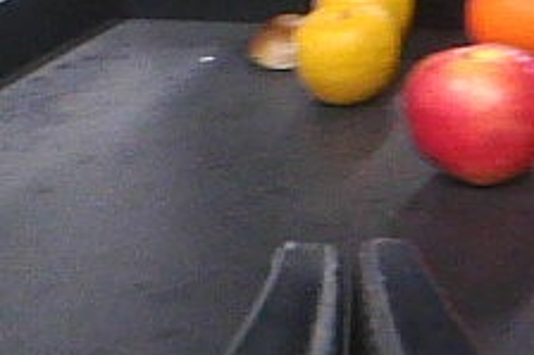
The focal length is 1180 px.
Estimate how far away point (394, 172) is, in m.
0.792
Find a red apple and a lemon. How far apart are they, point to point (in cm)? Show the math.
Red apple: at (477, 103), depth: about 72.0 cm
Lemon: at (346, 44), depth: about 88.7 cm
Difference in the image plane: about 8.7 cm
Depth difference = 88.7 - 72.0 = 16.7 cm
Total distance = sqrt(difference in the image plane^2 + depth difference^2) = sqrt(8.7^2 + 16.7^2) = 18.8 cm
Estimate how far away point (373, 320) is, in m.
0.101
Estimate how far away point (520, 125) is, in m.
0.722
